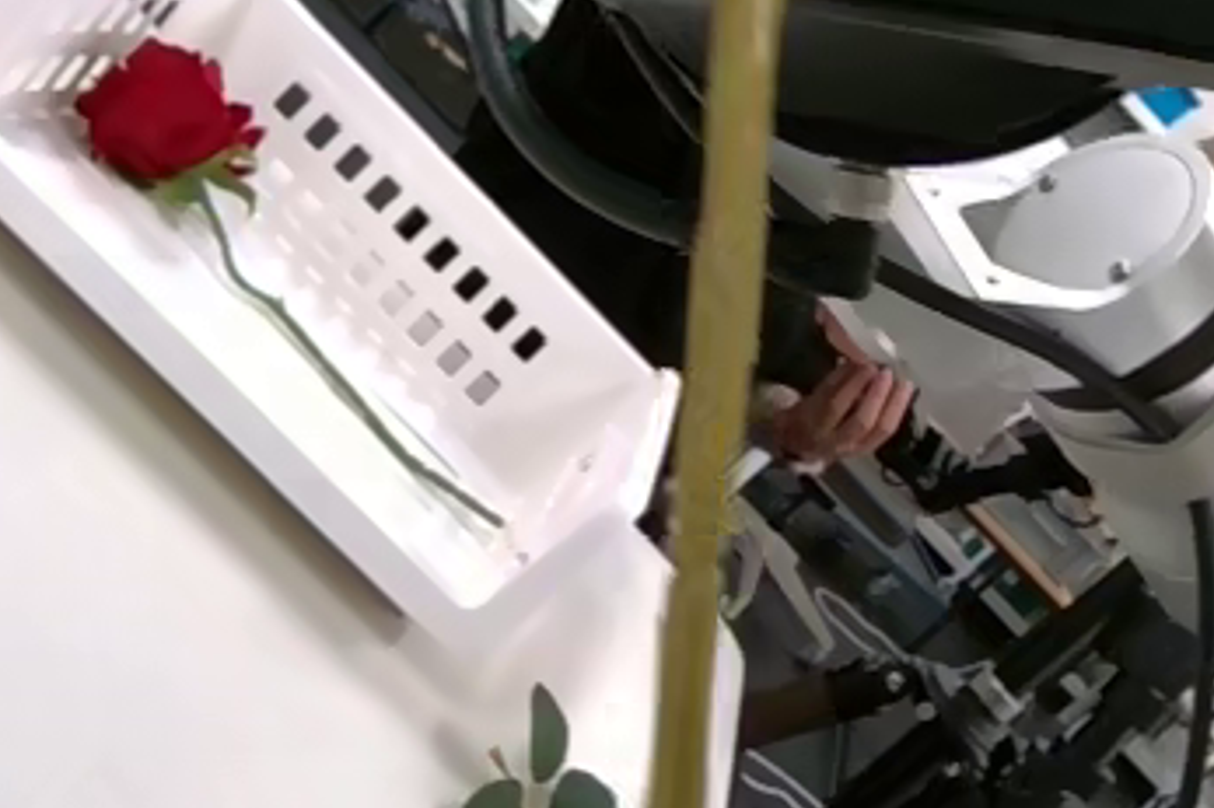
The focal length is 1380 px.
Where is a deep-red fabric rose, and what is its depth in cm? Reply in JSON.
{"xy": [159, 113], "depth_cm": 67.7}
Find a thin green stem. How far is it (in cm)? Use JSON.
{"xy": [204, 197], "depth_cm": 72.1}
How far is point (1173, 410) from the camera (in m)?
0.326
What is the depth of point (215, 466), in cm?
58.7
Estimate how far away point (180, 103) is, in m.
0.682
